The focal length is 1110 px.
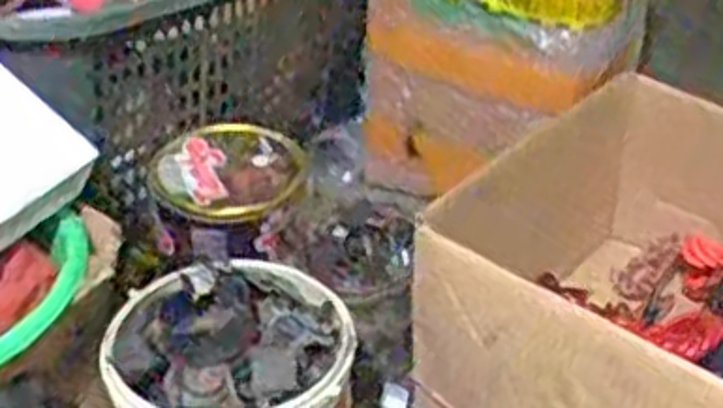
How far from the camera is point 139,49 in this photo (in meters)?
1.06

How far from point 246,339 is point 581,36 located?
1.609 ft

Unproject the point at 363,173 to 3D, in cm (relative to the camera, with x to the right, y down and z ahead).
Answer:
(0.3, -3.5, 129.5)

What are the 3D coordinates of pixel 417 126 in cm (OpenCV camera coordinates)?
(6.3, -8.7, 124.2)

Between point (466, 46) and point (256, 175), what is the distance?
0.893 ft

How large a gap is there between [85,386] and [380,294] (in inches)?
10.63

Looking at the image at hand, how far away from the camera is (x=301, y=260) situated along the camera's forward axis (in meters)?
1.03

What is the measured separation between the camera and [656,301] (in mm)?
1108

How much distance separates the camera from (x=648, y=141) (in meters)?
1.14

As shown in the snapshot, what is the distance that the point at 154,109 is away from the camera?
42.32 inches

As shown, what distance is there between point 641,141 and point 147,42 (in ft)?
1.67

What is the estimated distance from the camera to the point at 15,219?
877 mm

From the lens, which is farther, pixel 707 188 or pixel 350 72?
pixel 350 72

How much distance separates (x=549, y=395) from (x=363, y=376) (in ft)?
0.70

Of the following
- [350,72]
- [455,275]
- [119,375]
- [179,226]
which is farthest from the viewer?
[350,72]

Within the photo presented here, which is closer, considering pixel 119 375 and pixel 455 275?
pixel 119 375

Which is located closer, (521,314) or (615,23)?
(521,314)

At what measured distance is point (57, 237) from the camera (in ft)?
2.94

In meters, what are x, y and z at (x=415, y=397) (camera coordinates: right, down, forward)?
(0.049, 0.171, 0.985)

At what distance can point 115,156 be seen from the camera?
3.472 ft

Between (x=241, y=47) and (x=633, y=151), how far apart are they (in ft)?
1.52

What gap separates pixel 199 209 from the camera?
40.94 inches

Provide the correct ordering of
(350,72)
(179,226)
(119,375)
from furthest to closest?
(350,72), (179,226), (119,375)
